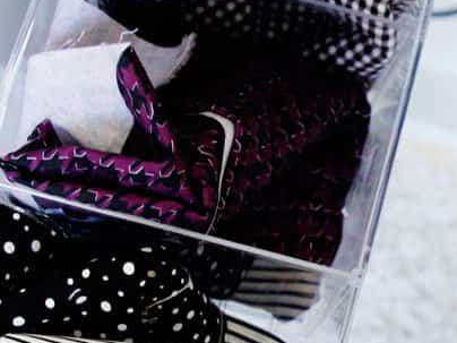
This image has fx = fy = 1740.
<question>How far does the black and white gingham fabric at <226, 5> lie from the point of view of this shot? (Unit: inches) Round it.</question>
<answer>46 in</answer>
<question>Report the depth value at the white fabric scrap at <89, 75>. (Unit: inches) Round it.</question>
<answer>41 in</answer>
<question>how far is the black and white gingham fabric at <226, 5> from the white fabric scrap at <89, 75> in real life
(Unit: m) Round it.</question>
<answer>0.14 m</answer>
